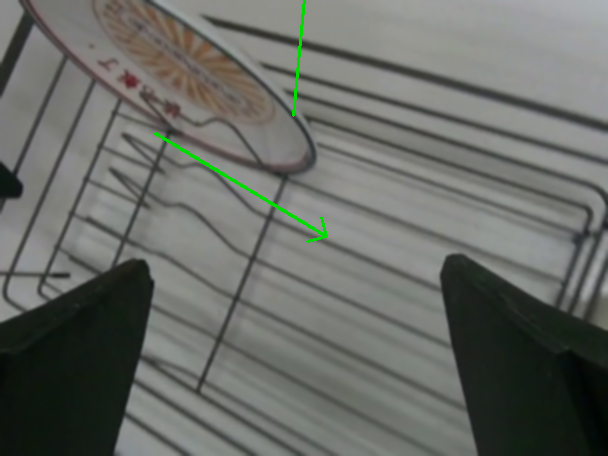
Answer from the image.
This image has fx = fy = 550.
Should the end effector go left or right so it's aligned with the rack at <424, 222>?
Right, no doubt.
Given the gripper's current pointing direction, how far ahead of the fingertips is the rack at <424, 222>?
14 cm from the fingertips.
